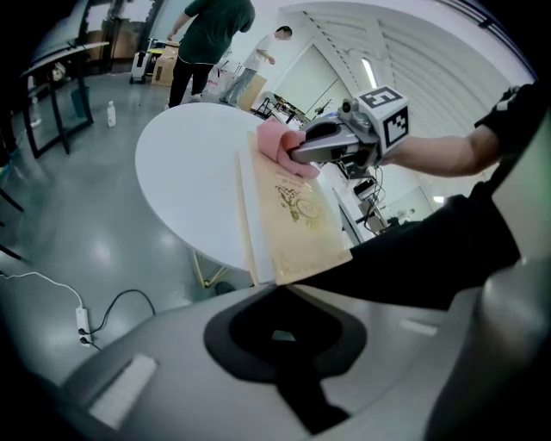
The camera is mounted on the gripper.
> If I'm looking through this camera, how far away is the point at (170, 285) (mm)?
543 mm
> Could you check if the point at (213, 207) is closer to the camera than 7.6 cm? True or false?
false
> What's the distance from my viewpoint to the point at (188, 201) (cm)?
13.6 cm
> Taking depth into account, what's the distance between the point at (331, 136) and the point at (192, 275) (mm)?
878 mm
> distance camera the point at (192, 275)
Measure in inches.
25.3 in
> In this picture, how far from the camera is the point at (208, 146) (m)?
0.196 m
